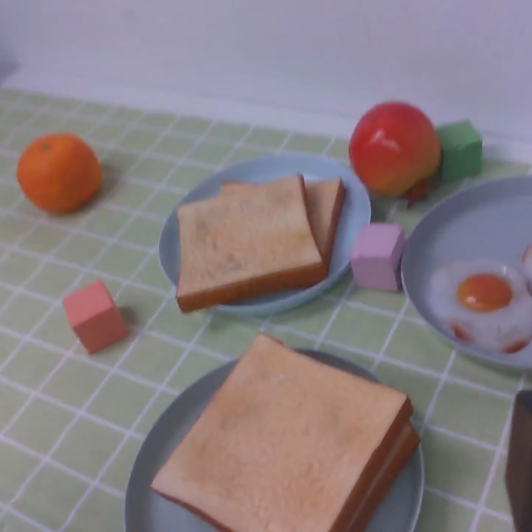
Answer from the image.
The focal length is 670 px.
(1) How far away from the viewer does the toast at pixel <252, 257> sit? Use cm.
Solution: 52.7 cm
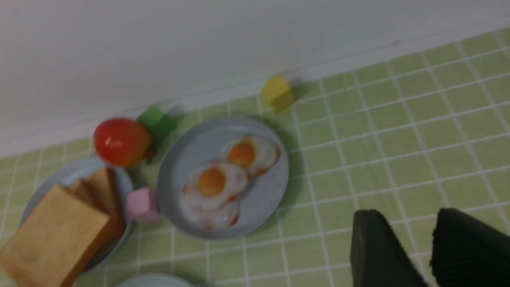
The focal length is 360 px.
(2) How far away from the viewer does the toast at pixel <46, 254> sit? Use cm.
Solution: 44.9 cm
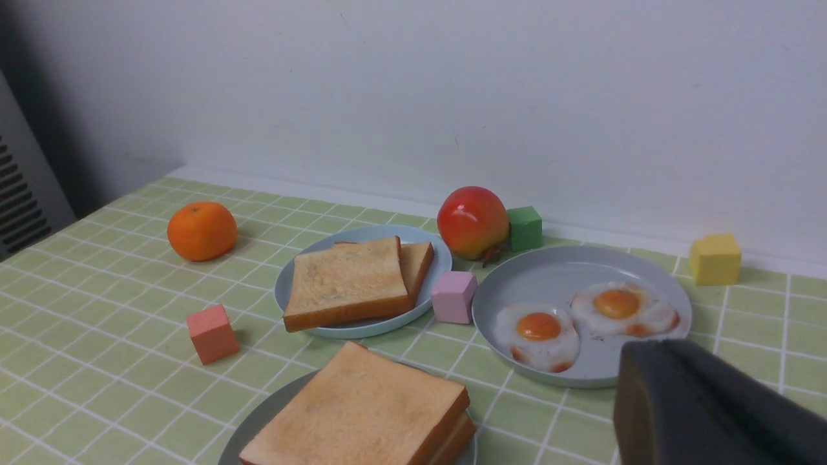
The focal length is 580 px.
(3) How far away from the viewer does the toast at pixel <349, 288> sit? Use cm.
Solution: 56.3 cm
